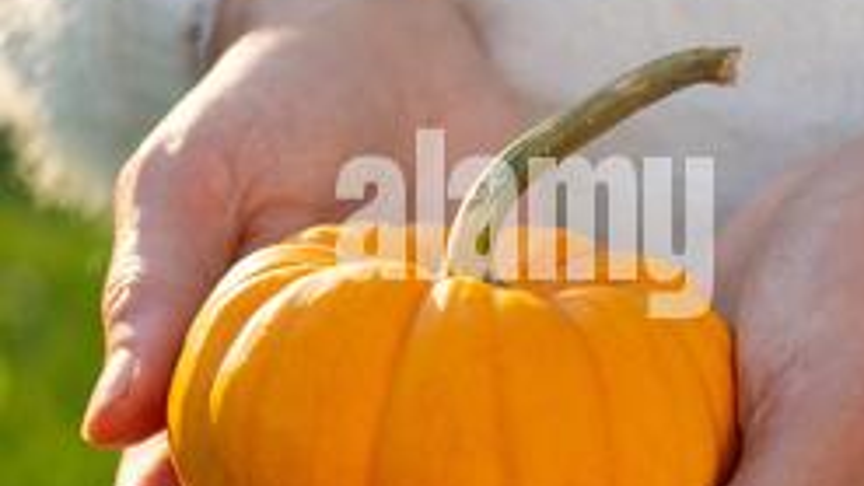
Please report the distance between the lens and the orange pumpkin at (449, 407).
72 centimetres
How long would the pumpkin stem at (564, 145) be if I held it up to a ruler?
6 centimetres
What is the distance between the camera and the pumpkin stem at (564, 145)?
75 centimetres
